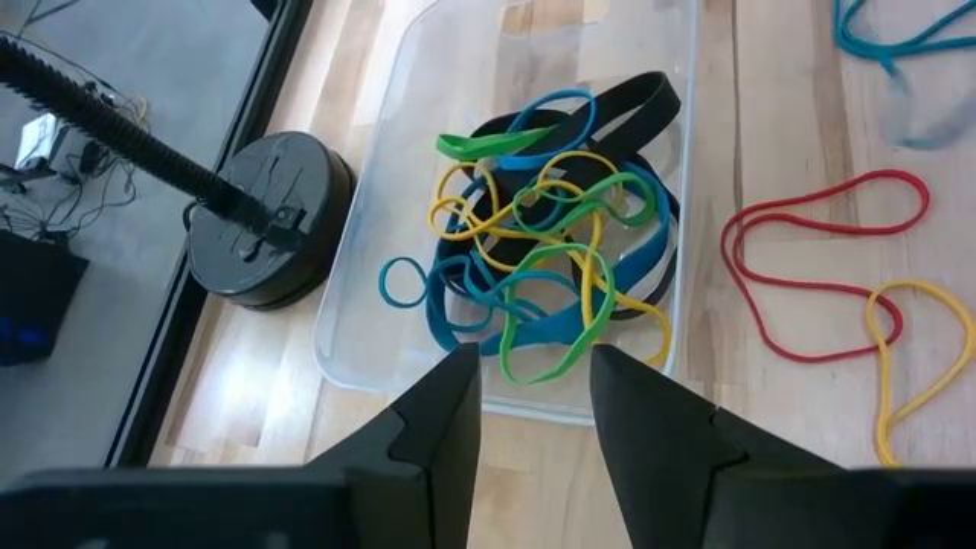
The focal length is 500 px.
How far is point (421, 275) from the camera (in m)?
0.287
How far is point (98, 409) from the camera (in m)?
1.781
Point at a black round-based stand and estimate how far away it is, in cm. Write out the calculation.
Pixel: (252, 269)
Edges: (236, 302), (307, 136)
Size in pixels = √((307 - 236)² + (302 - 136)²) = 181 px
Physical size ≈ 12.1 cm
Distance = focal length × physical size / size in pixels = 500 × 12.1 / 181 = 33.4 cm
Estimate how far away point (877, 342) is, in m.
0.186
